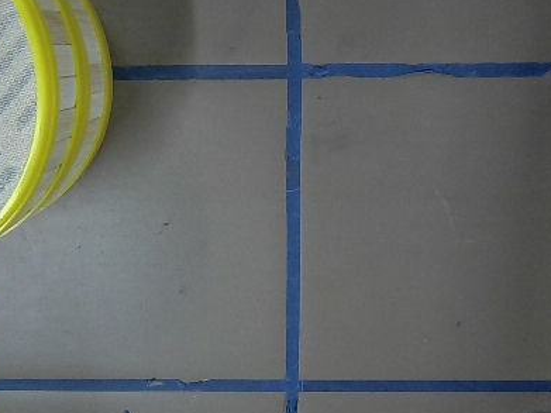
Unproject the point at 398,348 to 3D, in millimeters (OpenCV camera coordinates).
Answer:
(93, 108, 499)

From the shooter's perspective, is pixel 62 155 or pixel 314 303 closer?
pixel 62 155

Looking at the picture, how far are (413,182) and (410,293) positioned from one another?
8.5 cm

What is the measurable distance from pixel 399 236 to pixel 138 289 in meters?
0.20

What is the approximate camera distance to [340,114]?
1.503 ft

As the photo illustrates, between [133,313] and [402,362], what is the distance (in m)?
0.21

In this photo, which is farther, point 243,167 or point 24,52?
point 243,167

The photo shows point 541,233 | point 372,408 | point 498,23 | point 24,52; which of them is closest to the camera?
point 24,52

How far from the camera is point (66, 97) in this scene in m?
0.36

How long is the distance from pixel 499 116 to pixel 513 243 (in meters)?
0.09

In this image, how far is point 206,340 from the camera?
1.639ft

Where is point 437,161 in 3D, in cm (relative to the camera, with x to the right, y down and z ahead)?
(11.5, -3.2, 46.4)

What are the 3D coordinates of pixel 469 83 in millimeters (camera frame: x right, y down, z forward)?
(134, -85, 451)

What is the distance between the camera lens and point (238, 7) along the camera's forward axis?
1.450ft

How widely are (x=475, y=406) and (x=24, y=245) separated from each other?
36.3cm

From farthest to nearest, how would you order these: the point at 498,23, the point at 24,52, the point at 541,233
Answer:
the point at 541,233 → the point at 498,23 → the point at 24,52

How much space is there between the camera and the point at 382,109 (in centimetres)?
45.7

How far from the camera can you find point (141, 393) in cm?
51.1

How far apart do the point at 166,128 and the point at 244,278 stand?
0.404 ft

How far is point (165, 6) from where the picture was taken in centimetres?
44.2

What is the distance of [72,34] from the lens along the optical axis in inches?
14.63

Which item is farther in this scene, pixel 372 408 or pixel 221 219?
pixel 372 408

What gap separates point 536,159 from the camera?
1.520ft
